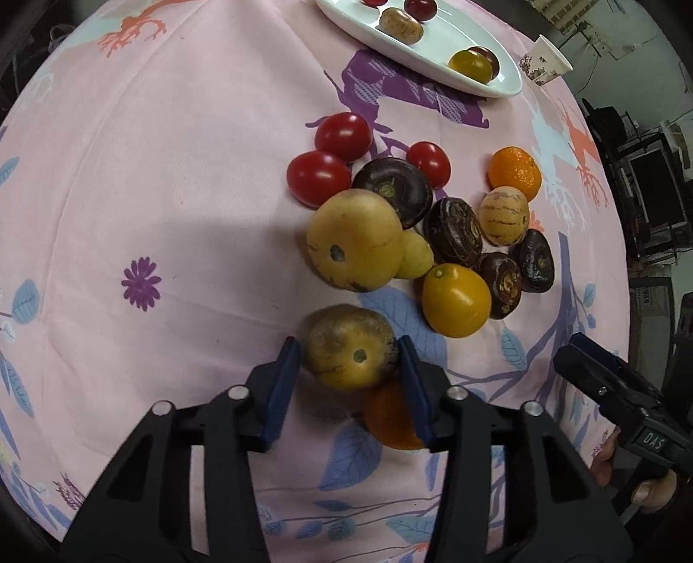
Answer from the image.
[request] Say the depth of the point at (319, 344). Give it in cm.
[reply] 10.9 centimeters, roughly.
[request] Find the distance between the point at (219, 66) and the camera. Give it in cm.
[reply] The depth is 13.0 centimeters.
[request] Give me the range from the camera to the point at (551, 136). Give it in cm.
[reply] About 23.7 centimeters from the camera.
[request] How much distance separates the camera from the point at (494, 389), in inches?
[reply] 6.1 inches or so.
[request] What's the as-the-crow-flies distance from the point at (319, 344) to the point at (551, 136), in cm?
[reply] Around 37.8 centimeters, point to point.
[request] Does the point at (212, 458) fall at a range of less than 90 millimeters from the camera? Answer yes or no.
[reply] yes
